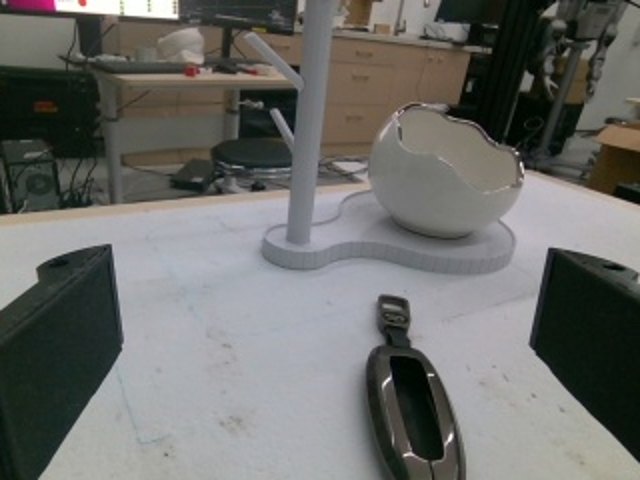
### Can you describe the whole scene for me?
A white tabletop holds a dark key fob case with a metallic rim, and behind it a grey stand with a branched post and a white bowl on its base. Two black gripper fingers reach in from the left and right edges. The background looks like a cluttered lab or workshop with desks, drawers, a monitor and a stool.

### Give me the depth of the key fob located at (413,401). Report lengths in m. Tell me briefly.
I'd estimate 0.22 metres.

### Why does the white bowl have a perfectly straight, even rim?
It doesn't; its rim is wavy and uneven.

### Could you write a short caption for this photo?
A robot gripper faces a key fob on a white table, with a small branched stand and a bowl behind it.

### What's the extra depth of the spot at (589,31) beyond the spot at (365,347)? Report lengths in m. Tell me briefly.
Approximately 2.64 metres.

